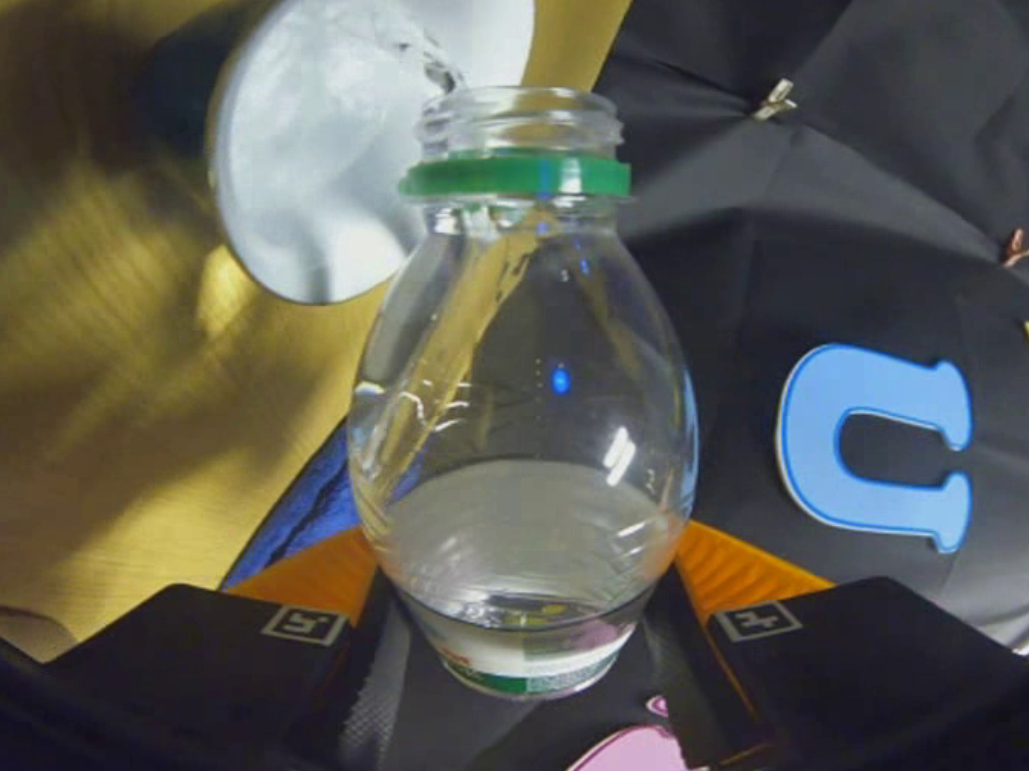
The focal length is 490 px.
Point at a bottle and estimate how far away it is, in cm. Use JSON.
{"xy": [525, 412], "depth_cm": 7.6}
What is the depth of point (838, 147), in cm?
50.7
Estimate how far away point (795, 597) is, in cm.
7.3
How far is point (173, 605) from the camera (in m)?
0.064
